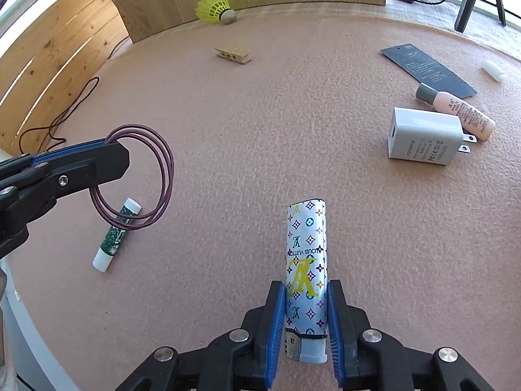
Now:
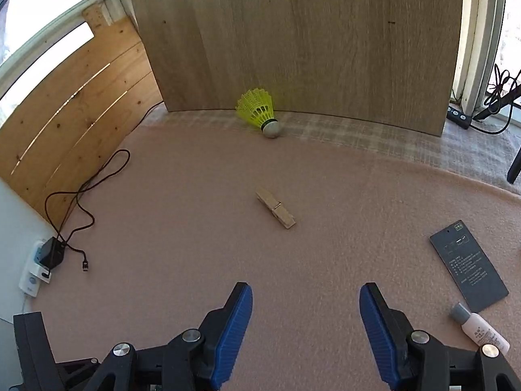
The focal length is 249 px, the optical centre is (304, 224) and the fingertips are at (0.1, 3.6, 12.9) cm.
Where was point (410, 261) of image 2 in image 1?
[364, 65]
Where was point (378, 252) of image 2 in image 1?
[331, 62]
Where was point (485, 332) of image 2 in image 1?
[460, 105]
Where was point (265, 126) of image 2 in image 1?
[222, 14]
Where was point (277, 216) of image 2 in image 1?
[234, 59]
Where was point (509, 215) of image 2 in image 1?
[461, 47]
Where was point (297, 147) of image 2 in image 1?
[252, 21]
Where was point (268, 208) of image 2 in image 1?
[226, 57]
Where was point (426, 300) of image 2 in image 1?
[387, 88]
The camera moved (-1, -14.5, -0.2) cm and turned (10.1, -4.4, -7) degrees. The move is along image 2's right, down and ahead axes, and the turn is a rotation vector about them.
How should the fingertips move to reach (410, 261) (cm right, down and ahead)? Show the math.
Same point in image 1: (364, 65)
Lens distortion: too large to triangulate
Estimated depth ~ 22.4 cm
Right of the camera ~ 10.2 cm
Down from the camera ~ 3.6 cm
Offset = (right, down, depth) - fingertips = (10.2, 3.6, 22.4) - (0.1, 3.6, 12.9) = (10.1, 0.0, 9.5) cm
Between the fingers? no
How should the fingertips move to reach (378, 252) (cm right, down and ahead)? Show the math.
Same point in image 1: (331, 62)
Lens distortion: too large to triangulate
Estimated depth ~ 23.4 cm
Right of the camera ~ 7.2 cm
Down from the camera ~ 2.8 cm
Offset = (right, down, depth) - fingertips = (7.2, 2.8, 23.4) - (0.1, 3.6, 12.9) = (7.1, -0.8, 10.5) cm
Between the fingers? no
